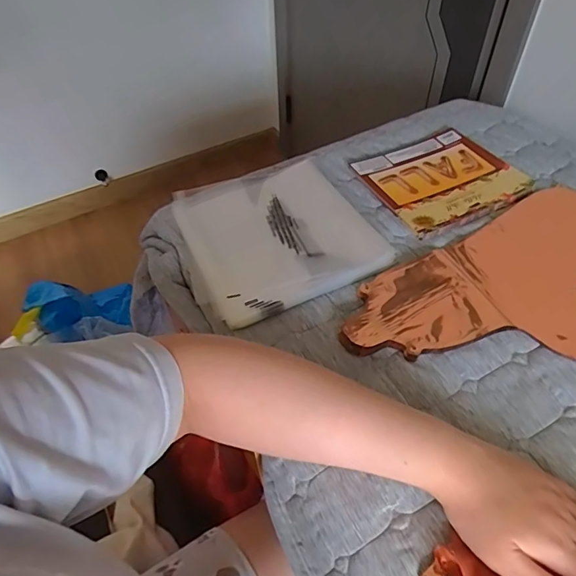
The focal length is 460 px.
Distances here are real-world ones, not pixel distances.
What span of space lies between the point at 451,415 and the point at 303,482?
0.15 metres

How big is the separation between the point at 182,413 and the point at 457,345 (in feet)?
0.91

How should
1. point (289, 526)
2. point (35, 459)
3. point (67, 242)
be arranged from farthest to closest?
point (67, 242) → point (289, 526) → point (35, 459)

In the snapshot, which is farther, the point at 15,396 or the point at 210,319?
the point at 210,319

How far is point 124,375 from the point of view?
0.33m

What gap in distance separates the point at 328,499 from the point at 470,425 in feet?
0.47

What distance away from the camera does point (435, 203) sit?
23.47 inches

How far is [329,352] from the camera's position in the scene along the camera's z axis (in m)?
0.46

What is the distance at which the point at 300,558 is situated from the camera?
0.45m

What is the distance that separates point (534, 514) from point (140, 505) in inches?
20.97

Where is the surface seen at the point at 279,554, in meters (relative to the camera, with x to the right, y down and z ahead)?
(-0.010, 0.323, 0.559)

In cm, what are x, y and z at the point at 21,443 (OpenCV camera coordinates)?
(-14.7, 8.6, 25.8)

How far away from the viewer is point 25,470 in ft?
0.84

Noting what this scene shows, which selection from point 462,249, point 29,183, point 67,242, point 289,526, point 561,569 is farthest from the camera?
point 67,242

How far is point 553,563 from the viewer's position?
0.32 meters

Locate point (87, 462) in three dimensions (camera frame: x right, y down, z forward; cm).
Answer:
(-12.9, 11.2, 29.9)

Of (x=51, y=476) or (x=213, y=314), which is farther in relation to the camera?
(x=213, y=314)

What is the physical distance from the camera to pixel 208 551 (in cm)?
53.3

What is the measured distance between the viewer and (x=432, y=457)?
0.35 m

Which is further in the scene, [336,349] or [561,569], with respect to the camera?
[336,349]

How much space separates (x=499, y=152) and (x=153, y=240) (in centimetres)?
52.1

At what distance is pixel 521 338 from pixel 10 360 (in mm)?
451

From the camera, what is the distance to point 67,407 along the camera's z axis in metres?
0.29
